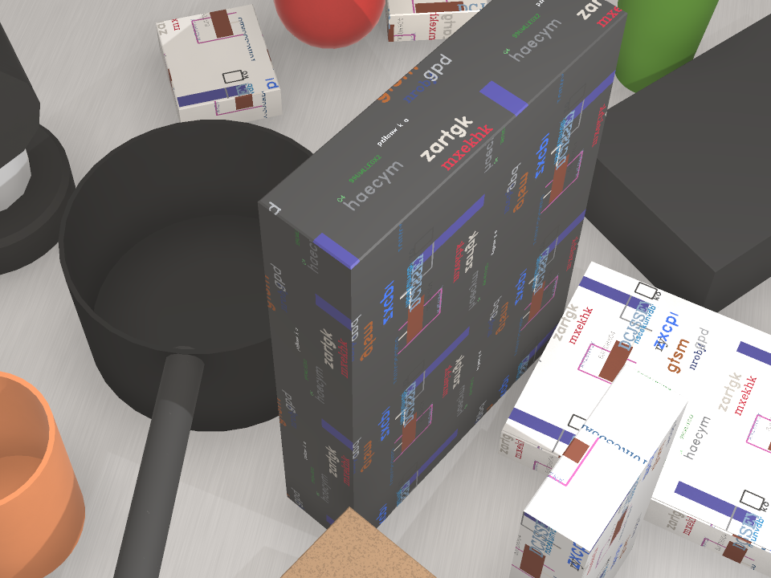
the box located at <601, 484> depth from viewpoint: 66 cm
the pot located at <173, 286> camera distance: 93 cm
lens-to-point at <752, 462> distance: 84 cm
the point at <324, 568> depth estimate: 73 cm
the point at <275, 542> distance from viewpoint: 83 cm
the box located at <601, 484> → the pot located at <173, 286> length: 37 cm
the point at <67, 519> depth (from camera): 80 cm
